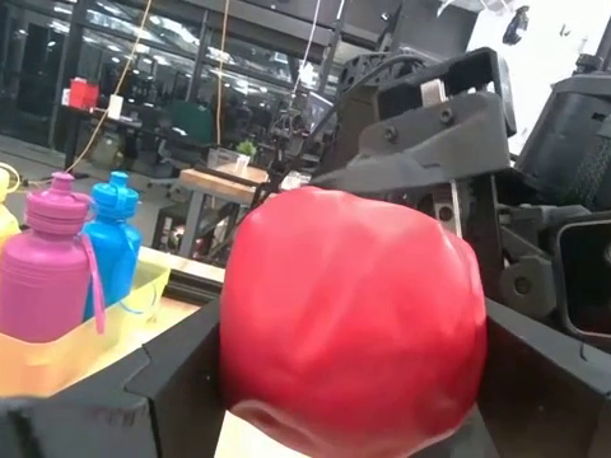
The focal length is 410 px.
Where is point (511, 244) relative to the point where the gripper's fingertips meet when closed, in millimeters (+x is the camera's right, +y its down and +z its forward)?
(69, -14, 52)

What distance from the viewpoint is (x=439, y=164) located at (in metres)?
0.143

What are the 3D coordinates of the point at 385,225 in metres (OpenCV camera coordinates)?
(0.015, -0.001, 0.080)

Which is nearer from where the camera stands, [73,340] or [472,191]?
[472,191]

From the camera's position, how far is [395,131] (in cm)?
16.5

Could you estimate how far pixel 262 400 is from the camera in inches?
3.02

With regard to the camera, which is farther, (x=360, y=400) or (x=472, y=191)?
(x=472, y=191)

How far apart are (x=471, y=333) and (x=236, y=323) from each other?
0.046 m

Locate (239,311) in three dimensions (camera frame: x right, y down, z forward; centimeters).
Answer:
(-1.3, 1.6, 8.0)

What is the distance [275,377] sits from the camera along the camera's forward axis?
0.245ft

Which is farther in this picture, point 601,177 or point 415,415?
point 601,177

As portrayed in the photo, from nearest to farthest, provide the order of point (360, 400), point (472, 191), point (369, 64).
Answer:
point (360, 400)
point (472, 191)
point (369, 64)

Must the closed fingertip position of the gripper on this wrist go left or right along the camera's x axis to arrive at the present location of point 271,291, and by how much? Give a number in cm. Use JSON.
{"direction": "left", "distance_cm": 1.9}

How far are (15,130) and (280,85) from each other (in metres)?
2.946

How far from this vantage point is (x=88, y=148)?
14.079 ft

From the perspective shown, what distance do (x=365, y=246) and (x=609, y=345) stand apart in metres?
0.124

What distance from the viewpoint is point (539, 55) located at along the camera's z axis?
11.376ft

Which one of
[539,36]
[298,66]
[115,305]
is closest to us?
[115,305]

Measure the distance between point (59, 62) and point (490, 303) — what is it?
17.685 feet

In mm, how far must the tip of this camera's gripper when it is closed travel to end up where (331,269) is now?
37

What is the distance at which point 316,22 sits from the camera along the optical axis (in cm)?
451.6

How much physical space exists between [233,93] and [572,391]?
4.799 m

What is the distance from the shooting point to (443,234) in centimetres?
8.3

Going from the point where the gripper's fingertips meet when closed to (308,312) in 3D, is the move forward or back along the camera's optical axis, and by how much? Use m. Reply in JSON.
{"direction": "back", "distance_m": 0.035}

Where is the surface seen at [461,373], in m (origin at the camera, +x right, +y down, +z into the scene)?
(0.030, 0.028, 0.079)

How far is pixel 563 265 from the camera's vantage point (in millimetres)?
154

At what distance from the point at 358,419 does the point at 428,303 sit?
25 millimetres
